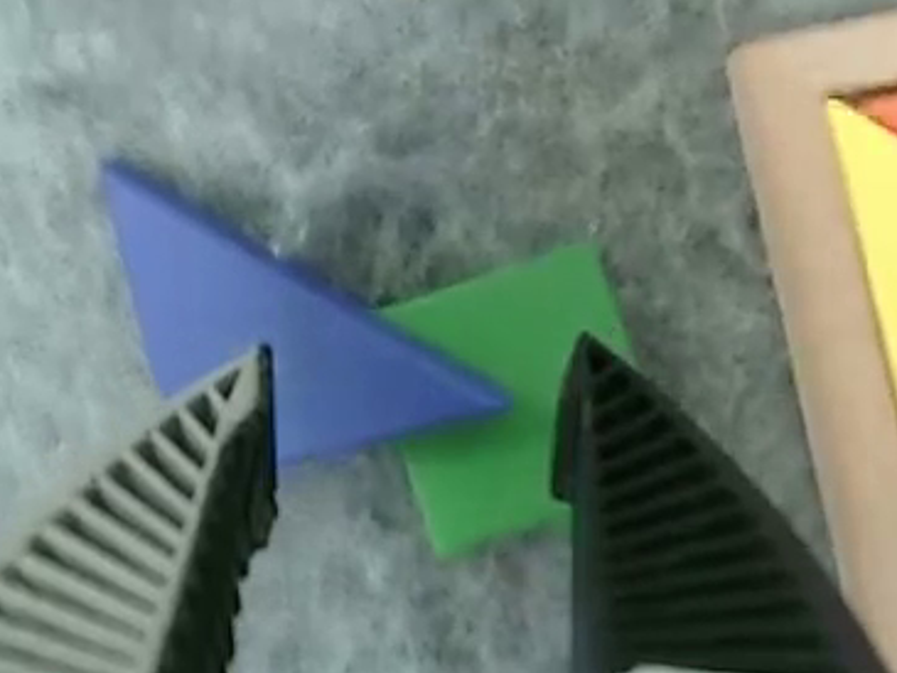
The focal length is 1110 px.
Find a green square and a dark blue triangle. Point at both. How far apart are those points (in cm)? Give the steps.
Green square: pixel (512, 320), depth ≈ 15.7 cm
Dark blue triangle: pixel (360, 386), depth ≈ 14.8 cm
Difference in the image plane ≈ 2.3 cm
Depth difference = 15.7 - 14.8 = 0.9 cm
Straight-line distance = √(difference in the image plane² + depth difference²) = √(2.3² + 0.9²) = 2.5 cm
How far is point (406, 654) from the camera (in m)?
0.164
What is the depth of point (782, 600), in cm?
9.2
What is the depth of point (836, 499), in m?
0.161
